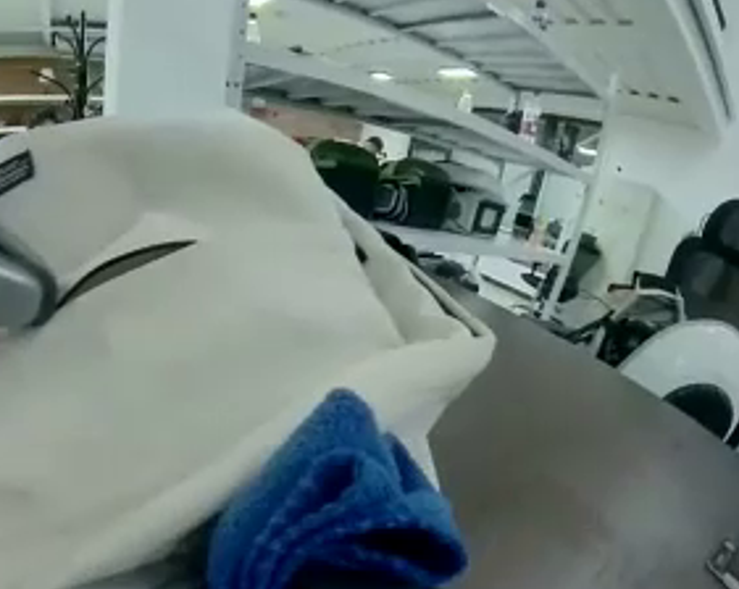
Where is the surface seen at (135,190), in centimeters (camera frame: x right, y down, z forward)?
(-13.9, -7.0, 21.4)

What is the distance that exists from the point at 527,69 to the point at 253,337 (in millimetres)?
2243

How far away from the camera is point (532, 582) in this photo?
0.171m

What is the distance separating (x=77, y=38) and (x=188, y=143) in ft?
5.468

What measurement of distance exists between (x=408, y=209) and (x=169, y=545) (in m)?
1.491

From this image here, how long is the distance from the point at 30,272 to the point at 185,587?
0.135 m

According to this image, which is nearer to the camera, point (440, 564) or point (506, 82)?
point (440, 564)

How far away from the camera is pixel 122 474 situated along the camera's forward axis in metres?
0.104

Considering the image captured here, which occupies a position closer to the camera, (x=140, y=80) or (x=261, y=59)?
(x=140, y=80)

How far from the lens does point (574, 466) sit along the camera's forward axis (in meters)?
0.279

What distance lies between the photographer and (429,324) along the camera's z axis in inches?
8.08

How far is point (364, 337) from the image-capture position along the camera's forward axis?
0.571 feet

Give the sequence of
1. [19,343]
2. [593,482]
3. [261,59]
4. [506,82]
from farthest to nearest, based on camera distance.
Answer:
[506,82]
[261,59]
[593,482]
[19,343]

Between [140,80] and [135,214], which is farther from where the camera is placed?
[140,80]

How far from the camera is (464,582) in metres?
0.162

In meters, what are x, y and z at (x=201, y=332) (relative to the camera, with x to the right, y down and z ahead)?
(-0.065, 0.014, 0.144)

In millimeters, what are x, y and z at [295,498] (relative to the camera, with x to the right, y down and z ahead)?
(-15, 46, 81)

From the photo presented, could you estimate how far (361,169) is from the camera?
1370mm

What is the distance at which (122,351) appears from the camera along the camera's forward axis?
131mm

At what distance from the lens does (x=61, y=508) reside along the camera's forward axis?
90 millimetres

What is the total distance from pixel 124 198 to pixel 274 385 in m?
0.163

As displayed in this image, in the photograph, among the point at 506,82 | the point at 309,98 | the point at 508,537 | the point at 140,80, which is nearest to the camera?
the point at 508,537

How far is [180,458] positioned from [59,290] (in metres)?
0.098
